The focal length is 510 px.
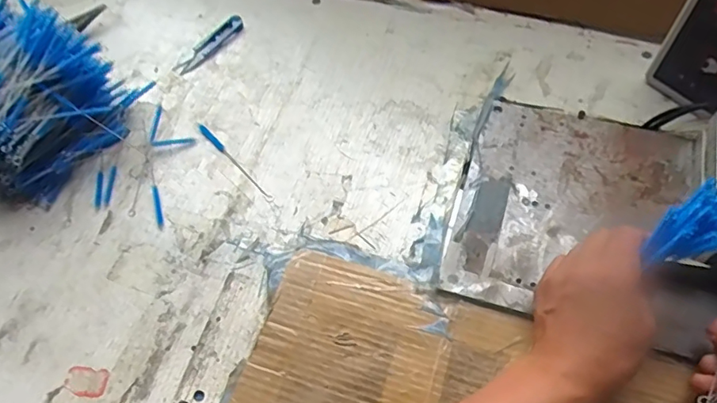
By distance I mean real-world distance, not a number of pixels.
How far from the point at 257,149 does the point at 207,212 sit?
0.09 metres

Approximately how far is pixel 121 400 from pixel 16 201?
0.25 m

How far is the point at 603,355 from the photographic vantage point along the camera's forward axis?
0.34 meters

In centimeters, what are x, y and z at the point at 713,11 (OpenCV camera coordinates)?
(31.9, -16.9, 48.2)

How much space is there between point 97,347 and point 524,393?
35.3cm

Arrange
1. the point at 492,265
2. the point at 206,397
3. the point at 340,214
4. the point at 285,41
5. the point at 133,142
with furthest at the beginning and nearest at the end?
the point at 285,41 > the point at 133,142 > the point at 340,214 > the point at 492,265 > the point at 206,397

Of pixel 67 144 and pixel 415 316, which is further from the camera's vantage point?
pixel 67 144

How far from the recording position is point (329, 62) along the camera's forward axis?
616 millimetres

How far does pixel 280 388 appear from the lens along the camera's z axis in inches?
15.90

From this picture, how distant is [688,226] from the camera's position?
34.8cm

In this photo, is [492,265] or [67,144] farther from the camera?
[67,144]

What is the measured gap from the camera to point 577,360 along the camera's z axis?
34.2 centimetres

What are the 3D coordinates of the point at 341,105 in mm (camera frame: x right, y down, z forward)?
(-19, -104, 577)

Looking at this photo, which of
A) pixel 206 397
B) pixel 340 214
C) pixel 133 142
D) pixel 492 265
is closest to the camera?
pixel 206 397

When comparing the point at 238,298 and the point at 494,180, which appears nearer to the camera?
the point at 238,298

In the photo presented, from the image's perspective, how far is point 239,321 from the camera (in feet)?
1.44

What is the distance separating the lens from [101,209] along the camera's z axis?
50.7 cm

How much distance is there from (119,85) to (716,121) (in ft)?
1.95

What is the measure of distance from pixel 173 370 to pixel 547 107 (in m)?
0.45

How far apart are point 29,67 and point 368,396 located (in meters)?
0.44

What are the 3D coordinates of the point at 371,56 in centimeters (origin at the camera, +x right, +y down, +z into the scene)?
(1.6, -16.9, 62.0)

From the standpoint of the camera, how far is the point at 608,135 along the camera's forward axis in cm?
52.1

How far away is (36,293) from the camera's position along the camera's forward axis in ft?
1.51
